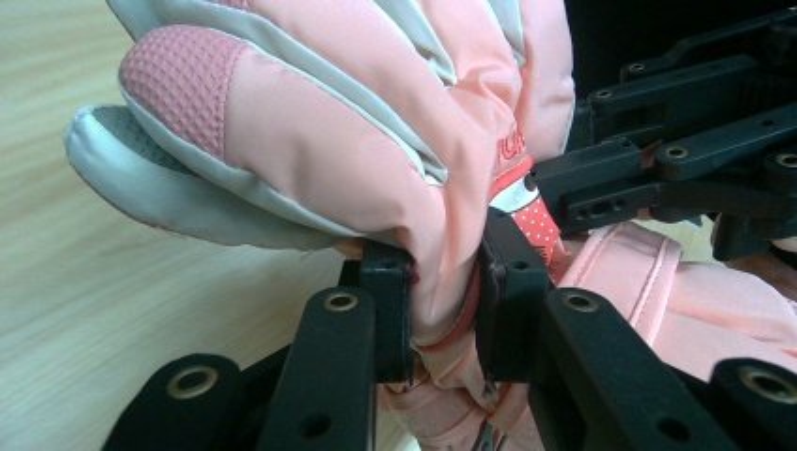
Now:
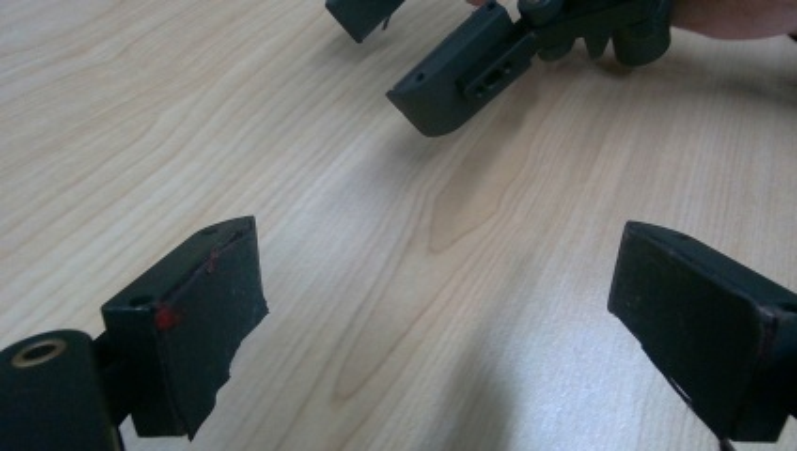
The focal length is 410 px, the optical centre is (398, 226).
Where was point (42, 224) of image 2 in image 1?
out of view
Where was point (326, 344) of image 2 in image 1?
out of view
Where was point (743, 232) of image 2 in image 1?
out of view
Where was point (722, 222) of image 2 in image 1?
out of view
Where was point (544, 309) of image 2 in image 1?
out of view
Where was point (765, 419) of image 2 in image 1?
on the gripper
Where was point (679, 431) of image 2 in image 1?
out of view
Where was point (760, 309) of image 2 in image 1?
on the gripper
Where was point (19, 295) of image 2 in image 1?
out of view
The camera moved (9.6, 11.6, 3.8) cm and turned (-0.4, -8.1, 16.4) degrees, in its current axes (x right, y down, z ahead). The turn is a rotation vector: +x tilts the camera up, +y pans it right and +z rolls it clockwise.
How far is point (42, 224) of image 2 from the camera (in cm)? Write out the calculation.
Same point in image 1: out of view, so can't triangulate
Depth ≈ 14.3 cm
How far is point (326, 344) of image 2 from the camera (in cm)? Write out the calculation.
Same point in image 1: out of view, so can't triangulate
Depth ≈ 12.7 cm
